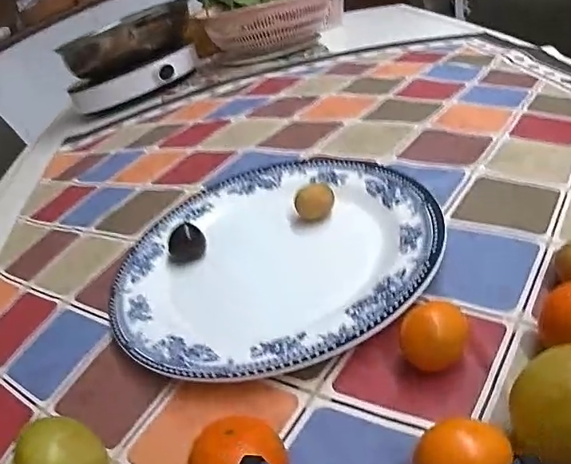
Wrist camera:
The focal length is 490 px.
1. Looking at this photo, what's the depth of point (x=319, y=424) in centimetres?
20.4 cm
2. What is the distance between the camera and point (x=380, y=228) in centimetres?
31.1 cm
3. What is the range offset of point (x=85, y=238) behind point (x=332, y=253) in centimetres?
12.2 cm
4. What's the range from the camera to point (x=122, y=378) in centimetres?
26.2 cm
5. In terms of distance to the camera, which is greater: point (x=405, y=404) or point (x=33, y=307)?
point (x=33, y=307)
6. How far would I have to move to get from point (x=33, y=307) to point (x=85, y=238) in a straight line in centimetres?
8.7 cm
